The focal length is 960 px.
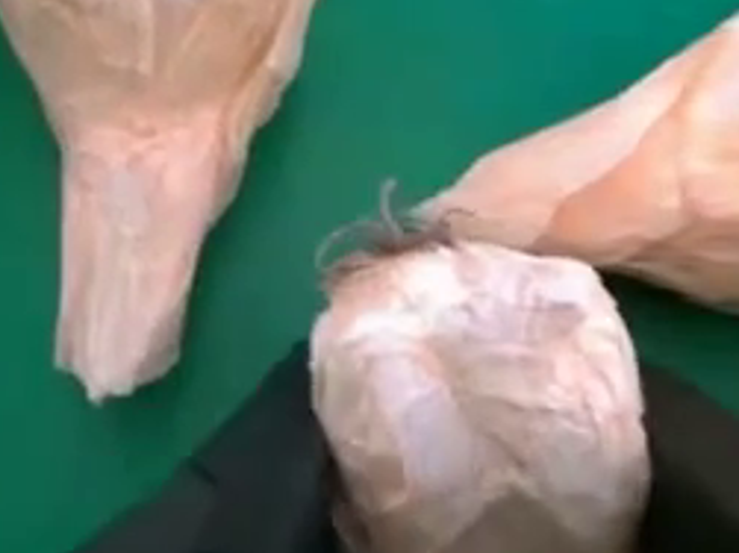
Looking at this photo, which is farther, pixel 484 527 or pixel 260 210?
pixel 260 210

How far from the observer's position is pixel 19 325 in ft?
0.363

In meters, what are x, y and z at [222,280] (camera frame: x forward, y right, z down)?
(0.115, -0.018, 0.000)

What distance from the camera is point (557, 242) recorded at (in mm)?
101

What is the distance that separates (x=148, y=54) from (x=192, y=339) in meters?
0.036

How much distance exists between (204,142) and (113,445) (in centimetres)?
3.6

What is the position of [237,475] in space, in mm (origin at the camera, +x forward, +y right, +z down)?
(74, -10, 15)

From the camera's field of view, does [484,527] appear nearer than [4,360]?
Yes

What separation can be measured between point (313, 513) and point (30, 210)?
62mm

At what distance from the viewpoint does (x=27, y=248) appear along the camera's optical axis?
11.4 cm

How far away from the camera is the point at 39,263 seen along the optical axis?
11.3 cm

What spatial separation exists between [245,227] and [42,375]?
0.030 meters

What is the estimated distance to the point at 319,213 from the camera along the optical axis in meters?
0.119

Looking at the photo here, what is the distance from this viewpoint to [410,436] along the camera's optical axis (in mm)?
81

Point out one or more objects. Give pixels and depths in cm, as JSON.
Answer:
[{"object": "garlic bulb", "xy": [481, 425], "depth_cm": 8.1}]

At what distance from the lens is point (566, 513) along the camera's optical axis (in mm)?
80

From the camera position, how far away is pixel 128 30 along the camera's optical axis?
0.298 ft

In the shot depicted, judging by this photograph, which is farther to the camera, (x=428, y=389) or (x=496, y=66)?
(x=496, y=66)
